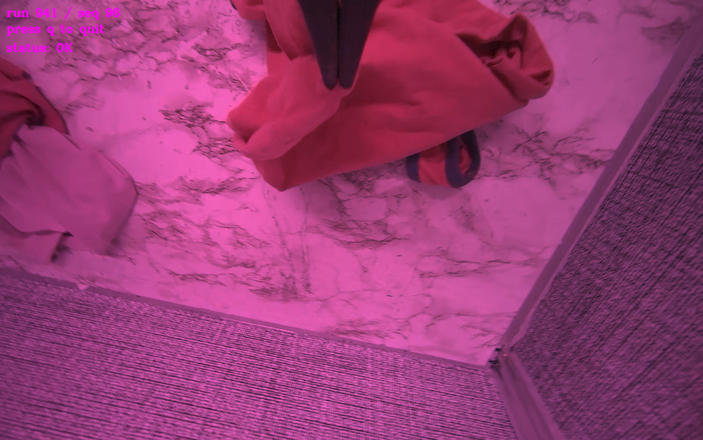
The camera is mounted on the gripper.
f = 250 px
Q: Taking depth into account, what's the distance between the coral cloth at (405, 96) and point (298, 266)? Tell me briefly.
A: Straight-line distance, the coral cloth at (405, 96) to point (298, 266): 10.9 inches.
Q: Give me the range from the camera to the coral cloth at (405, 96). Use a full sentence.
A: The coral cloth at (405, 96) sits 8.5 inches from the camera.
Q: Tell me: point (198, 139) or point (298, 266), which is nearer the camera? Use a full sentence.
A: Looking at point (198, 139) and point (298, 266), the camera sits closer to point (198, 139).
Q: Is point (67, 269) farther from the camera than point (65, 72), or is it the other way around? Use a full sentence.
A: When point (67, 269) and point (65, 72) are compared by camera distance, the farther is point (67, 269).
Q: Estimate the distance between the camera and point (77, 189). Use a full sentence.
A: Point (77, 189) is at a depth of 12.8 inches.
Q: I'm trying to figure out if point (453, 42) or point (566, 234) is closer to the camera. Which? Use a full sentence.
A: Comparing point (453, 42) and point (566, 234), the smaller distance from the camera belongs to point (453, 42).
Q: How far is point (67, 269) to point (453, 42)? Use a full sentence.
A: The distance separating point (67, 269) and point (453, 42) is roughly 26.9 inches.
